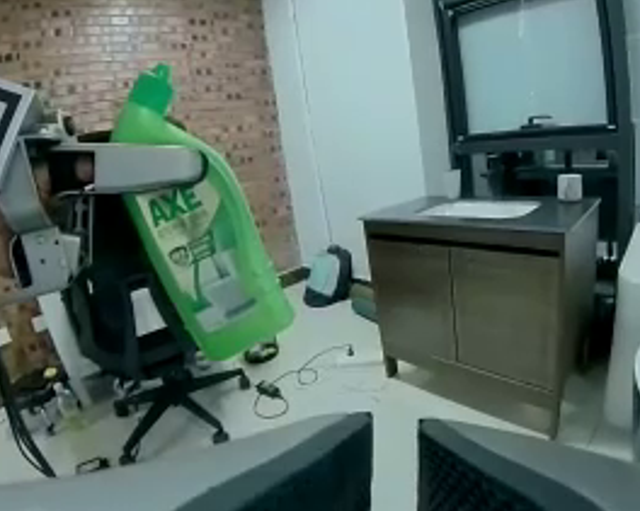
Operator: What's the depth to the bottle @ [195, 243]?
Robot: Approx. 0.3 meters.
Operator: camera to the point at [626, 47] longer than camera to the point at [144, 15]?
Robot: No.
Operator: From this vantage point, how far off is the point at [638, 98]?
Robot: Approx. 1.1 meters.
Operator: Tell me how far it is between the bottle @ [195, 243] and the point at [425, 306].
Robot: Approx. 1.1 meters.
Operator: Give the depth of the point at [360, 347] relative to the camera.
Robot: Approx. 1.9 meters.
